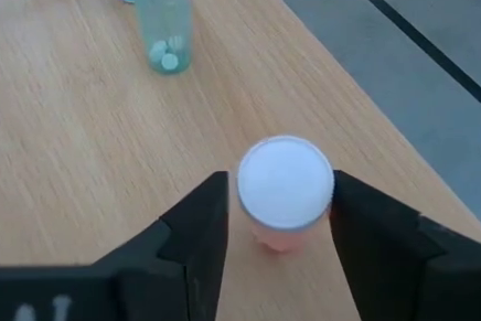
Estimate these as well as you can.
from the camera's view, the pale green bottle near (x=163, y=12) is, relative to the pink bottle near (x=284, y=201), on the left.
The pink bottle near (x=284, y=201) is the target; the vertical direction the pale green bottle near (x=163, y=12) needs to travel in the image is down.
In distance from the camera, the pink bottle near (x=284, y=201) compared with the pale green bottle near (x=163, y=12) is closer.
